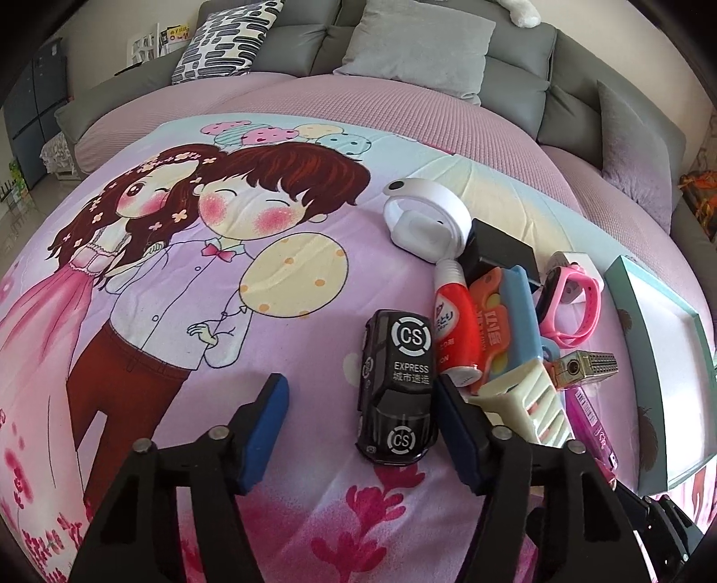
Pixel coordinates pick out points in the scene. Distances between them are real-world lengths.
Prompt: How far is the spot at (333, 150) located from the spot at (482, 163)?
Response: Close to 8.9 inches.

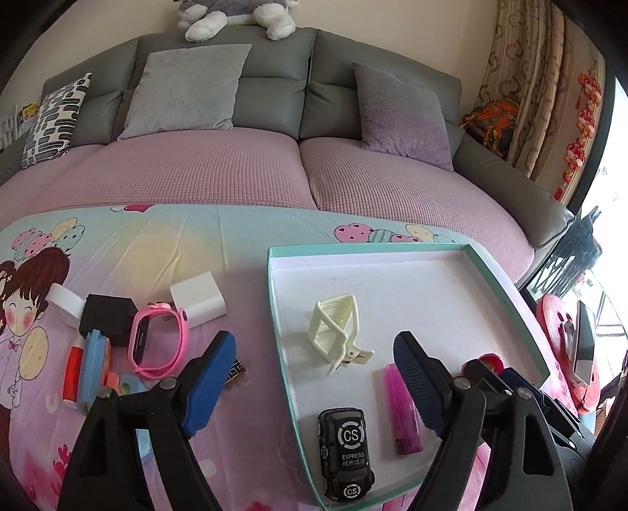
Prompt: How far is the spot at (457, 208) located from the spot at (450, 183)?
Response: Close to 7.4 inches.

